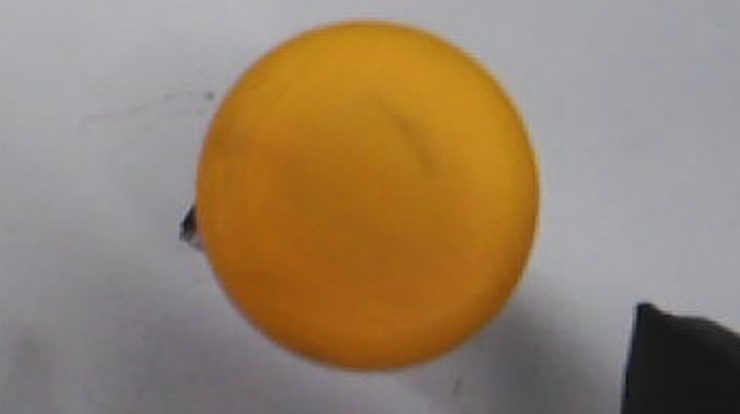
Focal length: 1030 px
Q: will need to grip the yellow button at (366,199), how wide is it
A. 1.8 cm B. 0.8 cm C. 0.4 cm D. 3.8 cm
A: D.
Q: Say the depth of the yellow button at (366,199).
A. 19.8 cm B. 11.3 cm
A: B.
